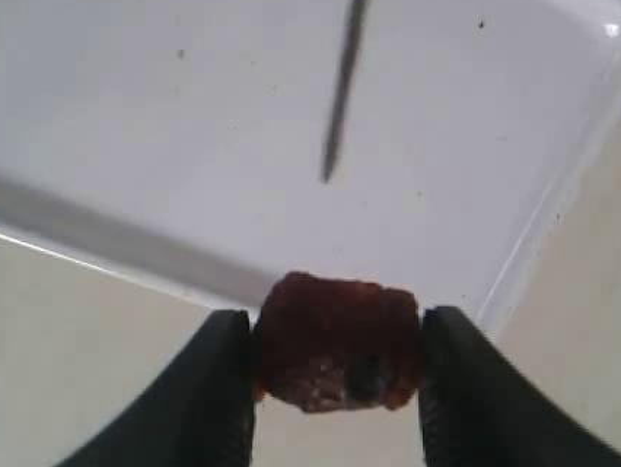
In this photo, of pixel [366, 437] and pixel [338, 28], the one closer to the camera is pixel [338, 28].
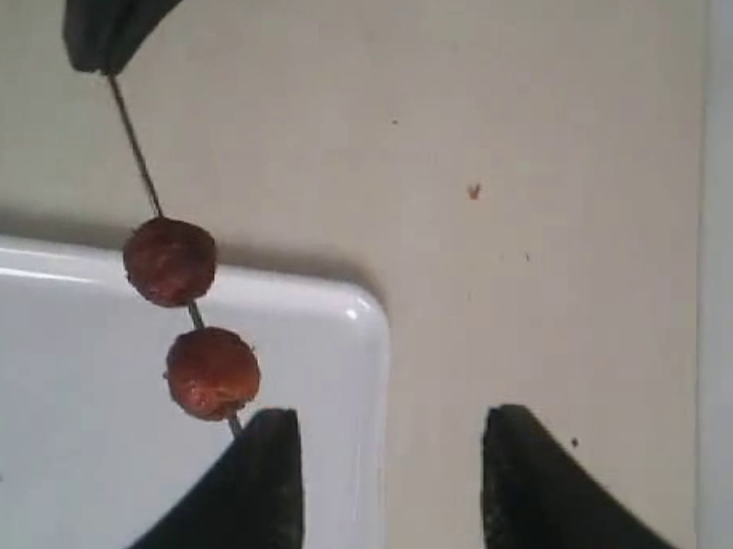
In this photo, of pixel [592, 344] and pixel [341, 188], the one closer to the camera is pixel [341, 188].
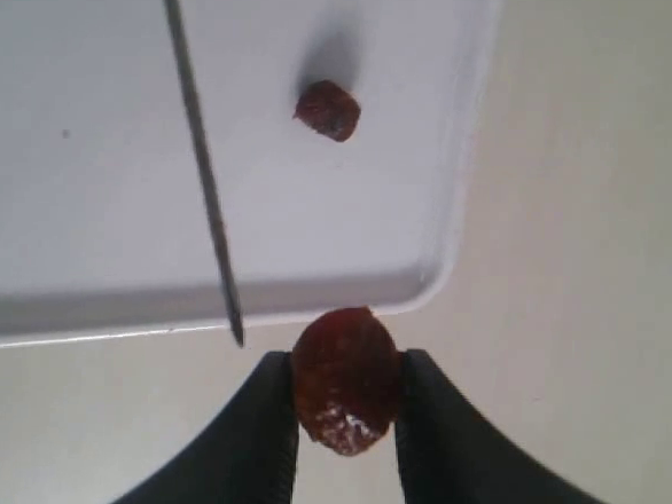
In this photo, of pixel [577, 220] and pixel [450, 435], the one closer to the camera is pixel [450, 435].
